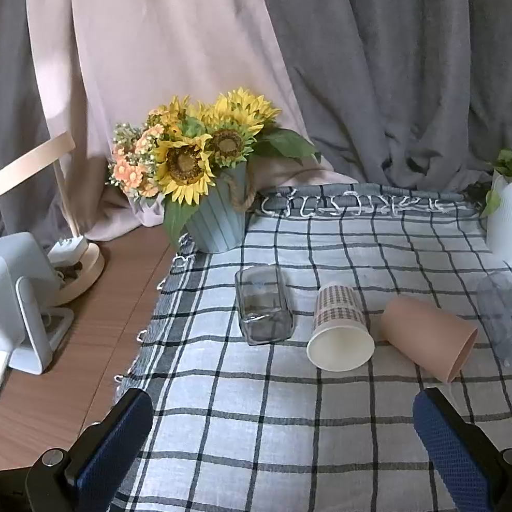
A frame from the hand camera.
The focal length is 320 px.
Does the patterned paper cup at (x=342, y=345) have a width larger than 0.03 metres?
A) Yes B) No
A) Yes
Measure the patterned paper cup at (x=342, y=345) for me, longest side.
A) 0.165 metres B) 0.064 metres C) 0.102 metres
C) 0.102 metres
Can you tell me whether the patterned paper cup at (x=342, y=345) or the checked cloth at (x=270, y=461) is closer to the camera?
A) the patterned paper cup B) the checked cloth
B) the checked cloth
